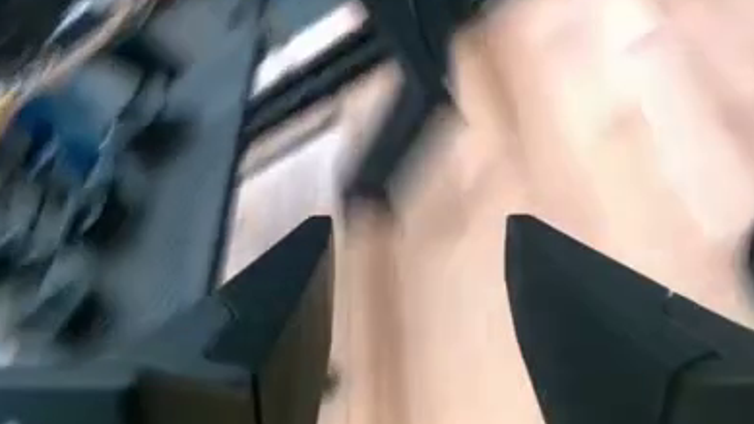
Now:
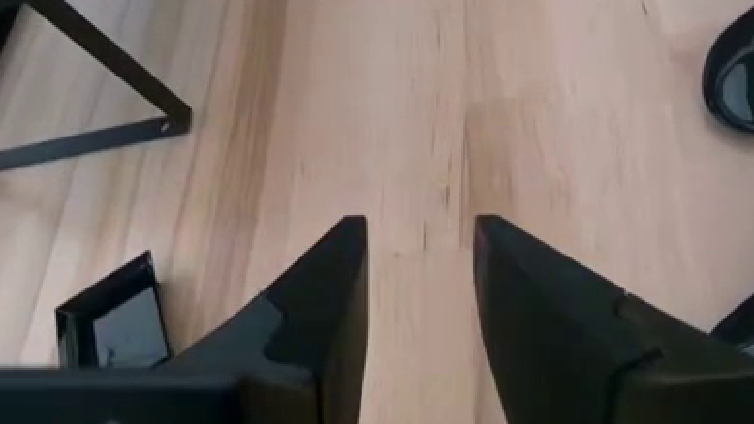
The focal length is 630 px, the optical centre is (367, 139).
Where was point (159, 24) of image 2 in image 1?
hidden
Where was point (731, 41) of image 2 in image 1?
out of view
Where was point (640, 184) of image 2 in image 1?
hidden
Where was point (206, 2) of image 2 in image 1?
hidden
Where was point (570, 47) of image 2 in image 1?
[632, 264]
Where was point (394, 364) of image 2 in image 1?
out of view
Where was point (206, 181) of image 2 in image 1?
out of view
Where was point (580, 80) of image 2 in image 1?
hidden
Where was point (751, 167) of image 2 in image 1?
out of view
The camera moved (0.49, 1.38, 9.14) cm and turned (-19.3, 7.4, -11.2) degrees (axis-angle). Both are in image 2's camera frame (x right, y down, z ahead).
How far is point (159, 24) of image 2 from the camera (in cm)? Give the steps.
Same point in image 1: hidden, so can't triangulate
Estimated depth ~ 44.3 cm
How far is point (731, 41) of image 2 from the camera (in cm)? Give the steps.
Same point in image 1: out of view, so can't triangulate
Estimated depth ~ 25.6 cm
